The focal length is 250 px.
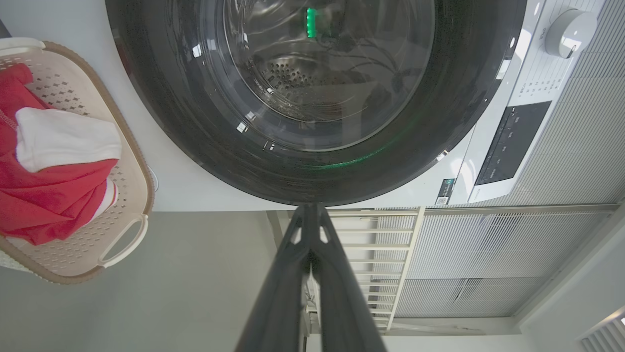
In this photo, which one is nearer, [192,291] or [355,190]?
[355,190]

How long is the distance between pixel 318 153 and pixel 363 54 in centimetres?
17.1

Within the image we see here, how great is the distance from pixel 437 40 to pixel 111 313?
79.3 cm

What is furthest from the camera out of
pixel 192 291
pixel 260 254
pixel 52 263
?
pixel 260 254

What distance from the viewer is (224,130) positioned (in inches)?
15.99

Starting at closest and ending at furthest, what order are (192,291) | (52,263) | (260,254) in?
(52,263), (192,291), (260,254)

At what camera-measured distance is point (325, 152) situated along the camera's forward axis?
0.44 metres

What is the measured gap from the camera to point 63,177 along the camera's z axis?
0.30 meters

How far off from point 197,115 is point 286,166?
0.16 meters

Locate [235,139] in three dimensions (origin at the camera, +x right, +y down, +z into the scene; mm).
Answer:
(-130, -61, 418)

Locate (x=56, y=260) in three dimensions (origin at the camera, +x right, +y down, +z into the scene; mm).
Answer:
(-400, 130, 351)

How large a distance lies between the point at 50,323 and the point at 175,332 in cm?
42.6

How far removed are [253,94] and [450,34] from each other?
294 millimetres

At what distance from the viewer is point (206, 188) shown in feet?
1.56

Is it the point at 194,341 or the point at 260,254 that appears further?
the point at 260,254

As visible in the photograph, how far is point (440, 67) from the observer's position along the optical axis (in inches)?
13.18

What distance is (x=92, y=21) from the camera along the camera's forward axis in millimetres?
351

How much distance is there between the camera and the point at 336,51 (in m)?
0.38

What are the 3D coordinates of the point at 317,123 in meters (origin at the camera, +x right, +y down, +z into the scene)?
(0.009, -0.092, 0.435)

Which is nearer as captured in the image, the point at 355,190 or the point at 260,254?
the point at 355,190

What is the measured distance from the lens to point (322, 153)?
442 mm

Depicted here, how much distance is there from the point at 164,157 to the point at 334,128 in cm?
31.9

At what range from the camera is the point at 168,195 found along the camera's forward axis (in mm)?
496
